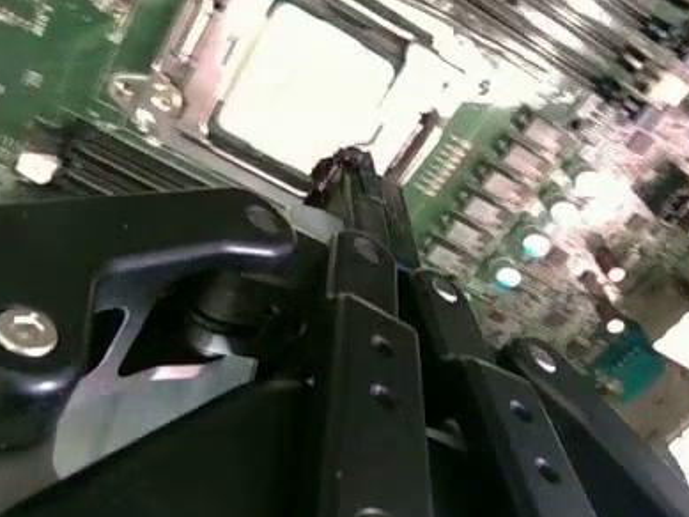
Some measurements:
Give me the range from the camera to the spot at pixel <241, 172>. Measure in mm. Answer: 227
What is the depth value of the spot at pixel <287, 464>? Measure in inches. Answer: 3.1
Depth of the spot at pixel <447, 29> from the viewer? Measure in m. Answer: 0.204
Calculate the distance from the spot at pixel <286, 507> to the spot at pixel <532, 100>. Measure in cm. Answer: 17.5
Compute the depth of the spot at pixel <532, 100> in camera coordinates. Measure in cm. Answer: 21.9
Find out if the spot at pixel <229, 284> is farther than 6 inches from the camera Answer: no
